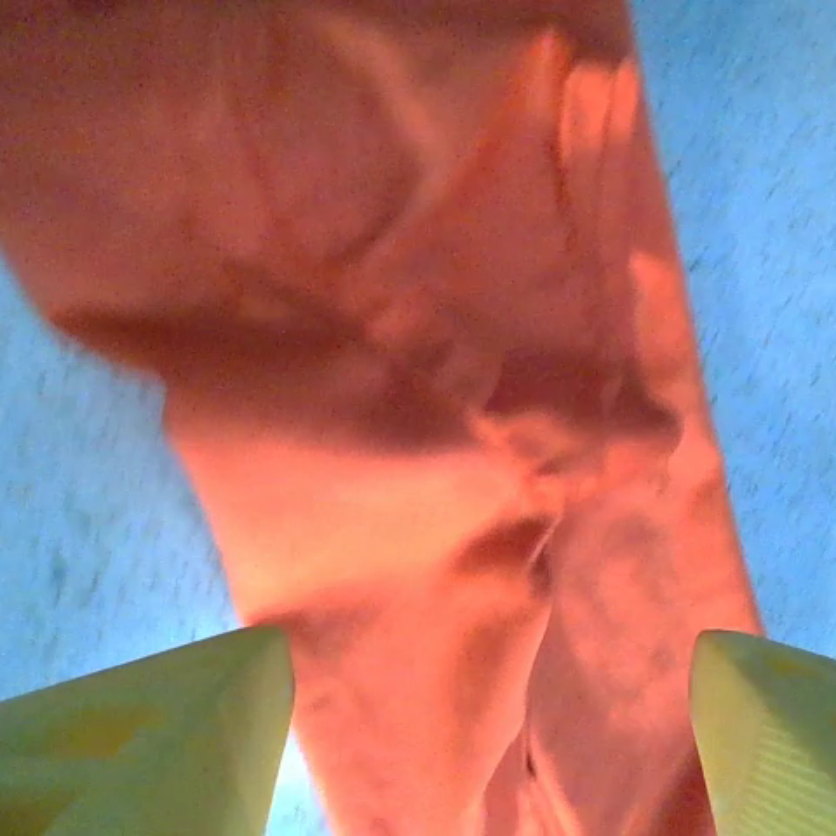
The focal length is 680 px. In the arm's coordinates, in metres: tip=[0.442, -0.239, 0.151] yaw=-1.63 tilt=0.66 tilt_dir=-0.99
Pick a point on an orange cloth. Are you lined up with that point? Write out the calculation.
Orange cloth: pixel (370, 222)
Going straight down, the gripper lands at: (285, 512)
Error right in the picture ≈ 0.028 m
Error up in the picture ≈ 0.081 m
Picture right, in the arm's axes = (cos(yaw), sin(yaw)) = (cos(-1.63), sin(-1.63)) = (-0.059, -0.998)
Picture up, in the arm's axes = (-sin(yaw), cos(yaw)) = (0.998, -0.059)
Move = error right · picture right + error up · picture up = 0.028 · (-0.059, -0.998) + 0.081 · (0.998, -0.059) = (0.079, -0.033) m
Goal = tip + move = (0.442, -0.239) + (0.079, -0.033) = (0.521, -0.272) m
Distance to move = √(0.079² + (-0.033)²) = 0.086 m
Lined up (within 0.02 m)? 0.086 ≥ 0.02, so no
